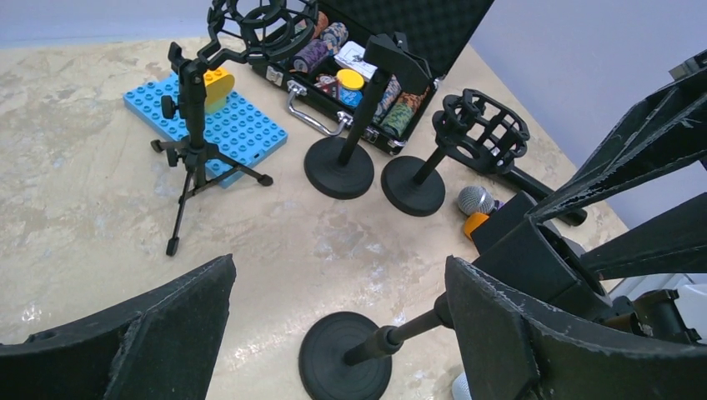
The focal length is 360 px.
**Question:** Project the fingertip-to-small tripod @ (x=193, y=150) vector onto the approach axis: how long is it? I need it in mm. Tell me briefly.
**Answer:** 218 mm from the fingertips.

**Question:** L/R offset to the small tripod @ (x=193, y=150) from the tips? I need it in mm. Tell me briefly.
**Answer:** 170 mm to the left or so.

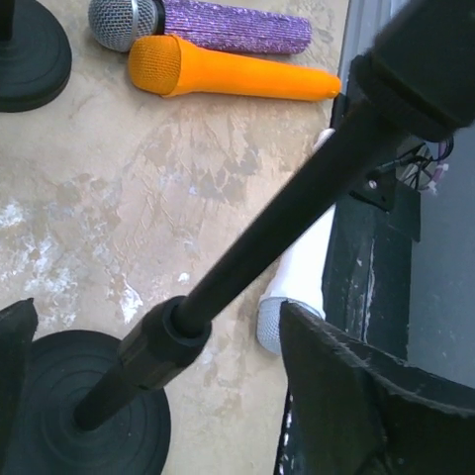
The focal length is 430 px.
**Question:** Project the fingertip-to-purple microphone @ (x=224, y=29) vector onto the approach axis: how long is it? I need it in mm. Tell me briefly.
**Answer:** 322 mm from the fingertips.

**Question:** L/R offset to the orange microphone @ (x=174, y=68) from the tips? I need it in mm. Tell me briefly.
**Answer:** 5 mm to the right or so.

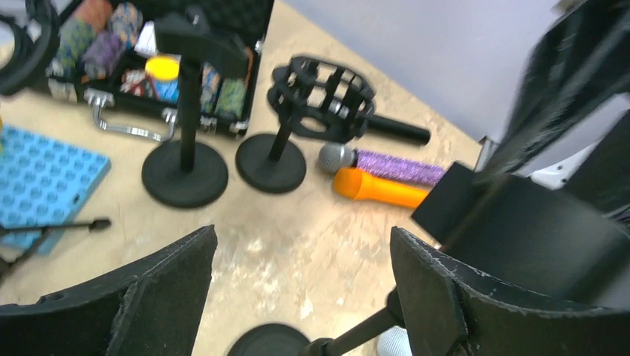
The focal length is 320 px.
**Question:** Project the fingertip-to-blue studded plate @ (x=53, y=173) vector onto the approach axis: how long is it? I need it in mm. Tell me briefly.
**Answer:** 166 mm from the fingertips.

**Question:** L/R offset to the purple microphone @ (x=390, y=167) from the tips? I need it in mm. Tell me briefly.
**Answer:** 127 mm to the right or so.

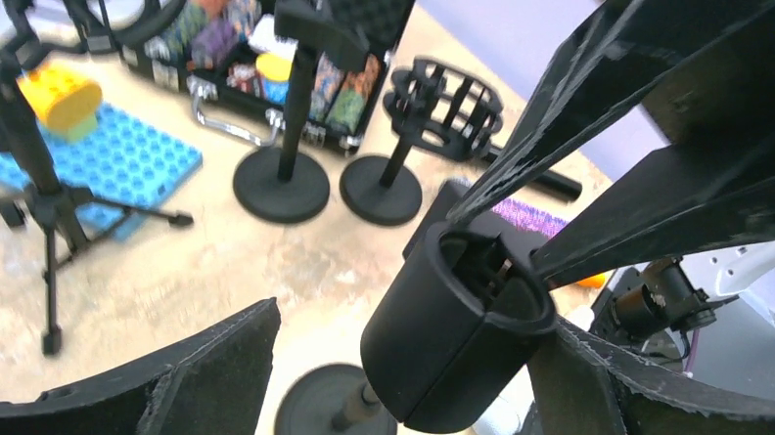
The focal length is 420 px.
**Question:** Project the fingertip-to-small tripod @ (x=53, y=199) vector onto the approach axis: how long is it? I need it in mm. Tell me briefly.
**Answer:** 144 mm from the fingertips.

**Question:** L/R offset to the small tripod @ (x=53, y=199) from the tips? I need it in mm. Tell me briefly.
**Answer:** 262 mm to the left or so.

